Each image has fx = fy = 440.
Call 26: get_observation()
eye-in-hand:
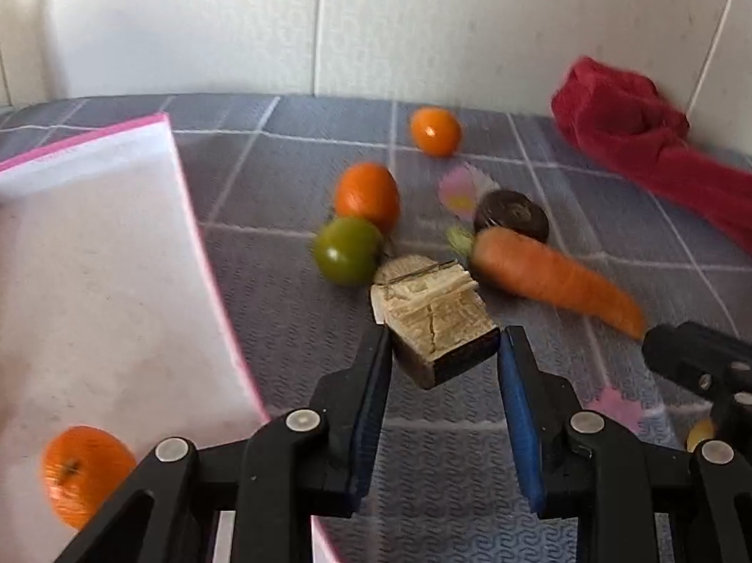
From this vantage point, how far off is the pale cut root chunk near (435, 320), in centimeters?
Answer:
11.6
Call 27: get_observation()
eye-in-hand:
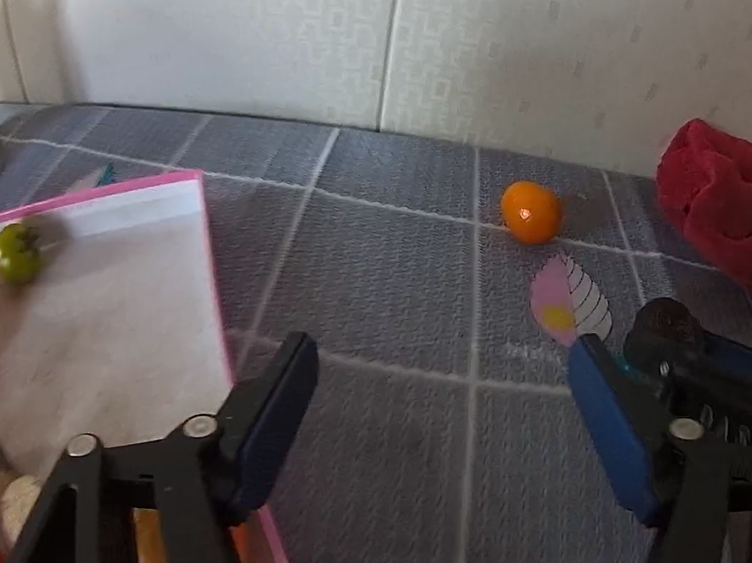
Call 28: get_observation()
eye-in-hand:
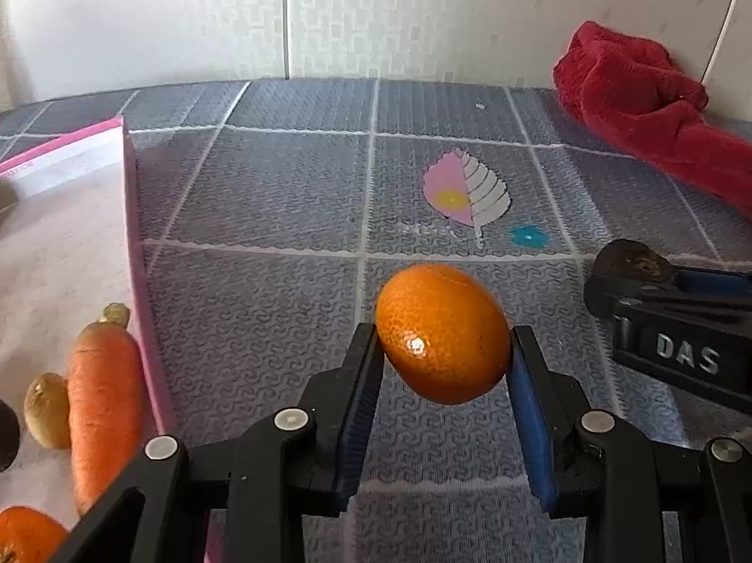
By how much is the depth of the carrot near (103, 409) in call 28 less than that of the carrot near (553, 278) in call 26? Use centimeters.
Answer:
11.0
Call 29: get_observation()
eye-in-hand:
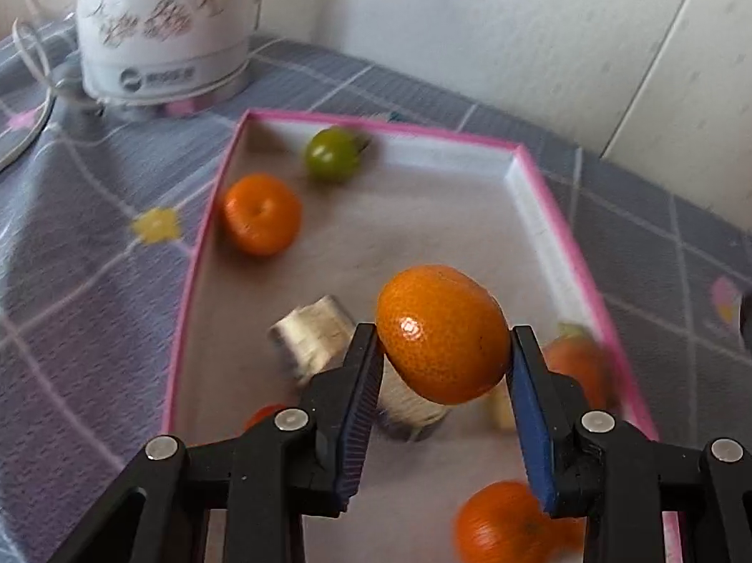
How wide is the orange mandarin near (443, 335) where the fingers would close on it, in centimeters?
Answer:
3.2
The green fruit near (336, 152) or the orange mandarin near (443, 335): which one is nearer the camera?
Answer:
orange mandarin
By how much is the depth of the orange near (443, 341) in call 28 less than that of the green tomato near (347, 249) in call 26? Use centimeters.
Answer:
9.3
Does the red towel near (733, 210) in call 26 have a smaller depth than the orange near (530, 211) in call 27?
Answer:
No.
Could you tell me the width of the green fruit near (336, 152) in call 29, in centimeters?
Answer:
3.3
